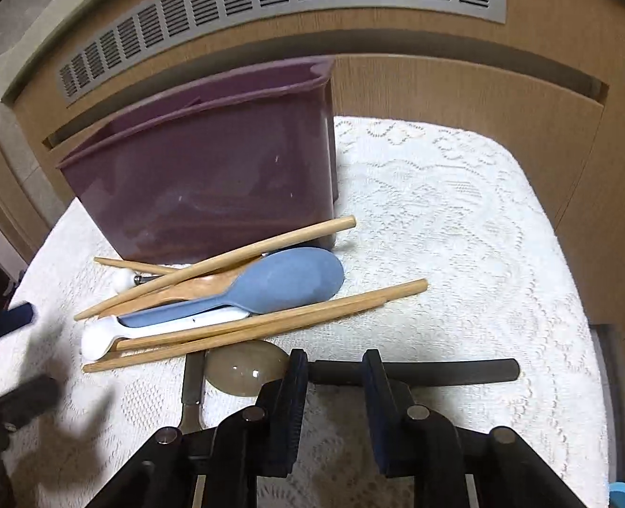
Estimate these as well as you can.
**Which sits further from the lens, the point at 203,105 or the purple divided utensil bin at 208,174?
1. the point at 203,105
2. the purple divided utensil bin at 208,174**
2. the purple divided utensil bin at 208,174

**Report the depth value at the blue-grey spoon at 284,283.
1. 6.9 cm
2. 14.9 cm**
2. 14.9 cm

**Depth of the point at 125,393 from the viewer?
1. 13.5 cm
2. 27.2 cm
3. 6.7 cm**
1. 13.5 cm

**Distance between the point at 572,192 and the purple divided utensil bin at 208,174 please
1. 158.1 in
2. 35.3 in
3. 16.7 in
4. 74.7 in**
3. 16.7 in

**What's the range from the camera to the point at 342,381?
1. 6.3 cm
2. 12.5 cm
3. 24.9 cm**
2. 12.5 cm

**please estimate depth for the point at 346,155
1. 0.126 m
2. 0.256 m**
2. 0.256 m

